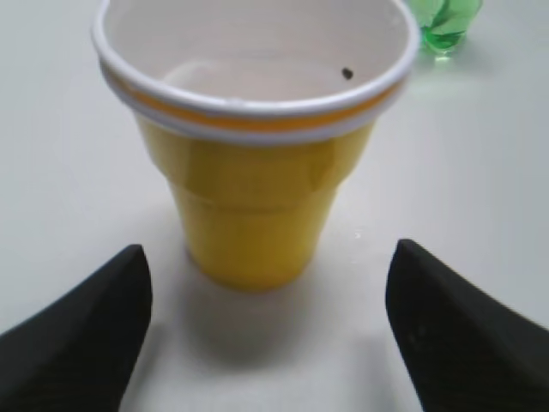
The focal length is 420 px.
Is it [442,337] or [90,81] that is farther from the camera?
[90,81]

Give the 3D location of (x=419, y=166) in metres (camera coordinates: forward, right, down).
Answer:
(0.189, 0.064, -0.011)

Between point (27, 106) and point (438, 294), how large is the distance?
0.675 ft

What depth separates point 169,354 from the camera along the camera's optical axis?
130mm

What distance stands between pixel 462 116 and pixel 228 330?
6.22 inches

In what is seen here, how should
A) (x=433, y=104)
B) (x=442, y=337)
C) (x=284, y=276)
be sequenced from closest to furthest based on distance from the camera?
(x=442, y=337)
(x=284, y=276)
(x=433, y=104)

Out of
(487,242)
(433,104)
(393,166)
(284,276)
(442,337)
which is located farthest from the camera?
(433,104)

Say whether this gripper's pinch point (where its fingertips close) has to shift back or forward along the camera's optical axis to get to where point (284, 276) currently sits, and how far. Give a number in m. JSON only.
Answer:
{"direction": "forward", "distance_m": 0.021}

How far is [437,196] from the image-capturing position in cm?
17.7

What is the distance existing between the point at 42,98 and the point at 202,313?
0.482 feet

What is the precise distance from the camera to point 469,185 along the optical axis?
18.2 centimetres

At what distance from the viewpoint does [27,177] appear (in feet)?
0.58

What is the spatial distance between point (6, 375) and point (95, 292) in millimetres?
28

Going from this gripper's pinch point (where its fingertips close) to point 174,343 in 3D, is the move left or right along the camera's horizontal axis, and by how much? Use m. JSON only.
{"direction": "left", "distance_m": 0.031}

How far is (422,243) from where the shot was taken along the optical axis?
161 mm

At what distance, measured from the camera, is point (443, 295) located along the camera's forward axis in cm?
9.1

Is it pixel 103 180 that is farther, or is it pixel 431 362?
pixel 103 180

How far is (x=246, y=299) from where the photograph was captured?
142 millimetres

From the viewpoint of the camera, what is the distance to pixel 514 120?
0.21 metres

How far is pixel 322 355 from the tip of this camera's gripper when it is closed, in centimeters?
3.2

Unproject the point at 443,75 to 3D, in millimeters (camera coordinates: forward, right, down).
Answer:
(237, 93, -64)

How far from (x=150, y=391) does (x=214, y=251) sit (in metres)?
0.04

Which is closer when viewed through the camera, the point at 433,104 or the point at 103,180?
the point at 103,180

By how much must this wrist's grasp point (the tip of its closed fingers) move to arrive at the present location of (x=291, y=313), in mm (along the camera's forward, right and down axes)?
(19, 6, 16)

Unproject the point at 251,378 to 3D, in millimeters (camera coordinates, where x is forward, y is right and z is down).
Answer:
(126, -7, 56)

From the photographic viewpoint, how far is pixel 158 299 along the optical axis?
14.1 centimetres

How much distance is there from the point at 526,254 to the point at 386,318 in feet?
0.21
